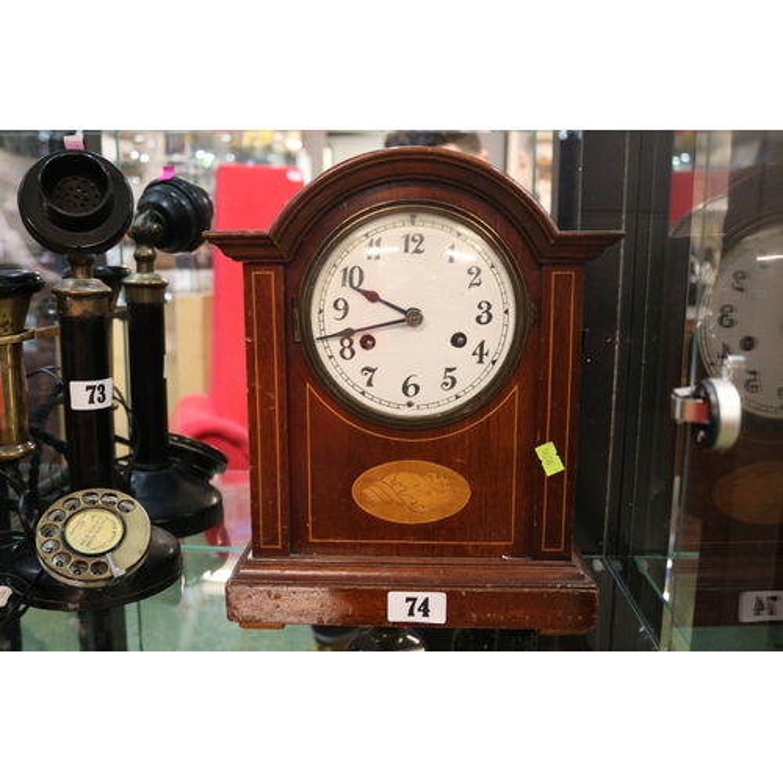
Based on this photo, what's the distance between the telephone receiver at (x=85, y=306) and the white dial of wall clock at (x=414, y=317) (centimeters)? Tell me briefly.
Straight line: 23.5 centimetres.
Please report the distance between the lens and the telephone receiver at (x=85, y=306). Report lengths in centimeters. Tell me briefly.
83.8 centimetres or so.
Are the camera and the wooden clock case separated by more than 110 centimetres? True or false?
false
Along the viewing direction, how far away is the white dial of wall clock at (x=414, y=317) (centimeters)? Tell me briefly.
Estimated at 78.5 centimetres.
